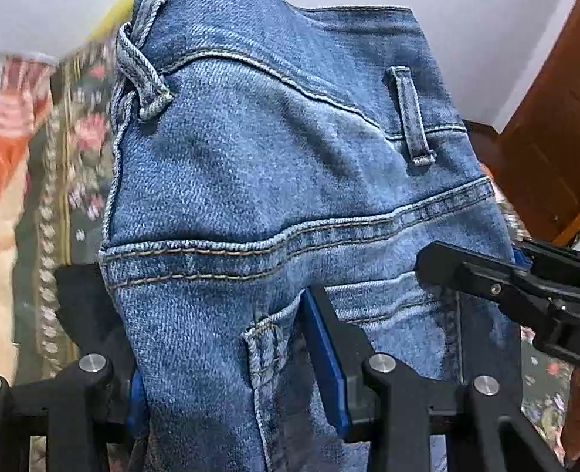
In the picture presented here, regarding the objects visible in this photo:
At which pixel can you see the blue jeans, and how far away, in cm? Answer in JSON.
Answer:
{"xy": [271, 177], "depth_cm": 10.1}

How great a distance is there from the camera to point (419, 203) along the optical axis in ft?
0.528

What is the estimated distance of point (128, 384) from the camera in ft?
0.238

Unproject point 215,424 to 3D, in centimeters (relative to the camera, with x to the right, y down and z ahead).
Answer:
(-1.8, 5.0, 8.3)

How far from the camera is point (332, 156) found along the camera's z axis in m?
0.121

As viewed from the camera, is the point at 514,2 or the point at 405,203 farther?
the point at 514,2

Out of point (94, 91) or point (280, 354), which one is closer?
point (280, 354)

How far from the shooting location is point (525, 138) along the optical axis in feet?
6.283

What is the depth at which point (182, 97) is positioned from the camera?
0.286ft

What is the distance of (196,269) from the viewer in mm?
86

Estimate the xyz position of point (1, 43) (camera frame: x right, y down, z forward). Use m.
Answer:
(-1.011, -0.678, 0.834)

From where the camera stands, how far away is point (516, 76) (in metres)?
1.846

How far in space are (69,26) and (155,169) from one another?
130.7 cm

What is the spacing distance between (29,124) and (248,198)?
62.0 centimetres

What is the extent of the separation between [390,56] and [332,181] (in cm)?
9.2

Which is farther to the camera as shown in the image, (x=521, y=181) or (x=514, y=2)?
(x=521, y=181)

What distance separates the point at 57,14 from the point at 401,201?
1.311 meters

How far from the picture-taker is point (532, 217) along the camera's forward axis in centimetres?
178.9
